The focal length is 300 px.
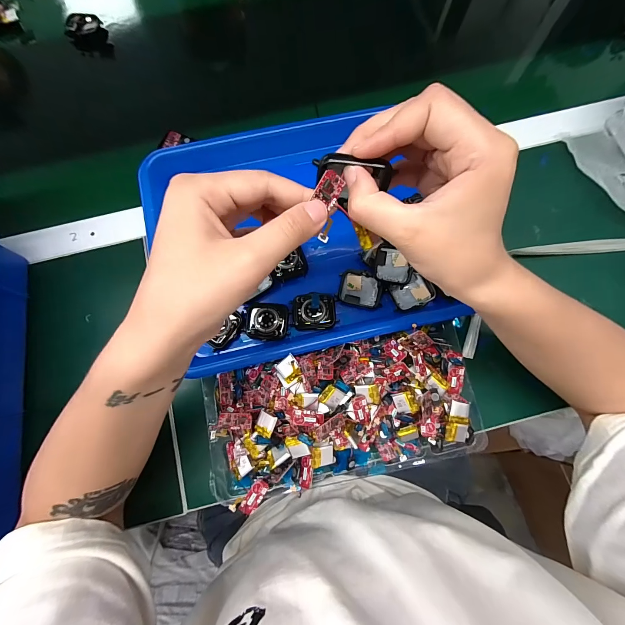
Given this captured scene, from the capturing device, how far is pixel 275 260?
0.147m

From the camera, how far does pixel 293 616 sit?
192mm

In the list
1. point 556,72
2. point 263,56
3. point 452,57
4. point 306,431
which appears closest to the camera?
point 306,431

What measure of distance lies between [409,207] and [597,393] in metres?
0.215

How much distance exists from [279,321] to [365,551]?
0.674ft

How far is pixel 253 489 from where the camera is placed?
279mm

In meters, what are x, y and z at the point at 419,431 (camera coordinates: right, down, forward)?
(0.100, 0.111, 0.282)

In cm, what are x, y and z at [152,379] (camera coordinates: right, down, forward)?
(-8.6, 3.6, 16.3)

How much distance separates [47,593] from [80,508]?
44 mm

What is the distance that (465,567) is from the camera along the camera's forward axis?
209 mm

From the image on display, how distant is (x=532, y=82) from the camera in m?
0.765

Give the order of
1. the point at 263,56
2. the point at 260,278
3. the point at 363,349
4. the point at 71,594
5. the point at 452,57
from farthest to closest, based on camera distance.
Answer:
the point at 452,57, the point at 263,56, the point at 363,349, the point at 71,594, the point at 260,278

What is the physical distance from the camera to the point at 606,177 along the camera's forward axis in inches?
13.29

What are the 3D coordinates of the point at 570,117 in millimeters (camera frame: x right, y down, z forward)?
(304, -230, 357)

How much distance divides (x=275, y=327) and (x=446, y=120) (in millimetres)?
212

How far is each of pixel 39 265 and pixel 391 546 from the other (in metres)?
0.452

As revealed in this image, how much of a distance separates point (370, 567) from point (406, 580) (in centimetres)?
3.0

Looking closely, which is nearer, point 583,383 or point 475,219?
point 475,219

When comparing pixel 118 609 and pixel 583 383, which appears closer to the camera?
pixel 118 609

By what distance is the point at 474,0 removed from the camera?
1.331 metres

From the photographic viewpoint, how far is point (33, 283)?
34.1cm

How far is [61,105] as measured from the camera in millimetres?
1127

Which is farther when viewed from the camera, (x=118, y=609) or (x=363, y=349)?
(x=363, y=349)
